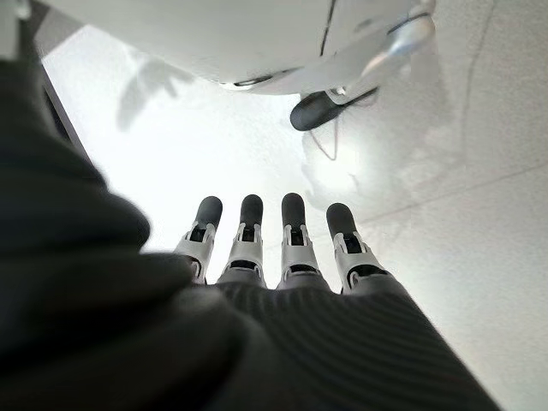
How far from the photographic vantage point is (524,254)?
54.8 centimetres

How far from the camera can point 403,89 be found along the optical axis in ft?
1.765

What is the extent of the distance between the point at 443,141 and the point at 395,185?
12.9cm

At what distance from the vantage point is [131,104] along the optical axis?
69.1cm

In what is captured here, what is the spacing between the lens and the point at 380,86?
545mm

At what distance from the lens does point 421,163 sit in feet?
1.823

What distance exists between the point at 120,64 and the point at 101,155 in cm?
25.1

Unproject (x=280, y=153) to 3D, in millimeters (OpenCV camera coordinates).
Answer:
(69, -128, 615)

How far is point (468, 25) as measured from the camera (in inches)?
19.30

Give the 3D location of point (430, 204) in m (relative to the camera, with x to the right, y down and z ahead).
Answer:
(0.398, -0.005, 0.566)

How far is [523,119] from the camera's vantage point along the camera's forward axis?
506 mm

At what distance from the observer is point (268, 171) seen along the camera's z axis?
0.633 metres

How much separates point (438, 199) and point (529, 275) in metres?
0.271

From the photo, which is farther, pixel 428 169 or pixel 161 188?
pixel 161 188

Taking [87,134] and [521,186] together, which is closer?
[521,186]

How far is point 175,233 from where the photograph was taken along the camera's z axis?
0.759 m

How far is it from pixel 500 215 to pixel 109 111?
994 mm

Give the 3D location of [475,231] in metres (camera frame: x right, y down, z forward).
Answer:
(0.496, 0.056, 0.558)

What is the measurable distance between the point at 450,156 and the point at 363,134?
188mm

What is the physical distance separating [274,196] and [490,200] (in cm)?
47.0
